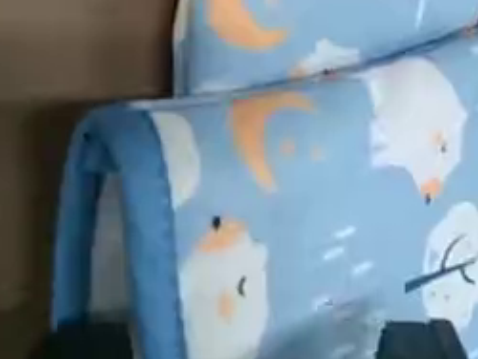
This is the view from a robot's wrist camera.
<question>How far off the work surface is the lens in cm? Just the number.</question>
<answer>17.0</answer>
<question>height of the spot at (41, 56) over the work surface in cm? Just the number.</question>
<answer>0.0</answer>
